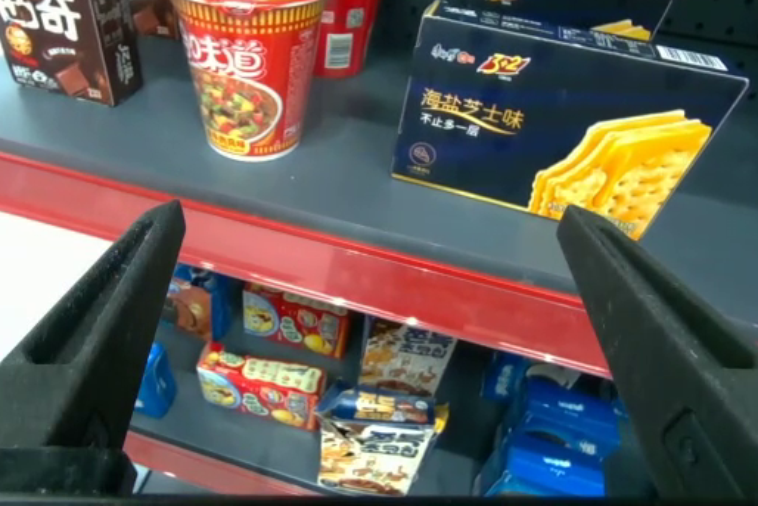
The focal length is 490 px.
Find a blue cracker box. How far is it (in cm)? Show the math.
Pixel: (561, 115)
Endpoints: (407, 90), (699, 152)
Apparent size = sqrt((699 - 407)**2 + (152 - 90)**2) = 299 px
Actual size ~ 15.7 cm
Depth = focal length * actual size / apparent size = 490 * 15.7 / 299 = 25.7 cm
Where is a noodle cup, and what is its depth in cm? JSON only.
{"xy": [249, 14], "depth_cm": 25.1}
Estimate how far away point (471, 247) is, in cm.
28.0
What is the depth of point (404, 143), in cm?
30.4
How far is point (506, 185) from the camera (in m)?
0.301
